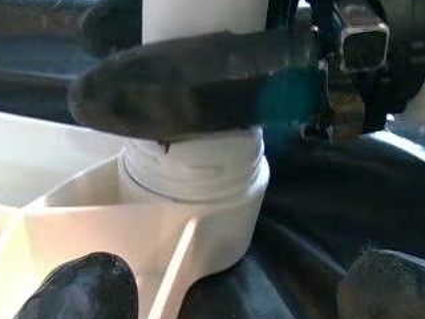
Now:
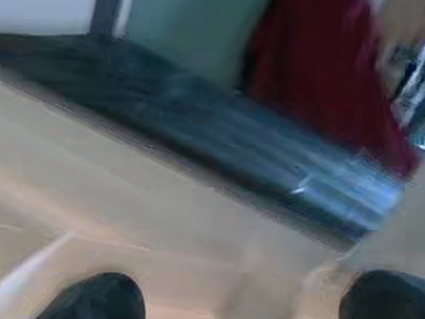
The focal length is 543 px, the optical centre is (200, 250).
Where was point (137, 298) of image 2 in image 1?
on the gripper
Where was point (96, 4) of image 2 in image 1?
out of view
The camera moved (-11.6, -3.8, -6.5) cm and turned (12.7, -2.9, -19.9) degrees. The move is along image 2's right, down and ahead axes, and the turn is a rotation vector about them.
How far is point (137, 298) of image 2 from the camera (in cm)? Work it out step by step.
Match in image 1: it moves with the camera, so can't triangulate
Estimated depth ≈ 9.8 cm
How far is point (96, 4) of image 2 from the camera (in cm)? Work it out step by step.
Match in image 1: out of view, so can't triangulate
Estimated depth ≈ 78.6 cm
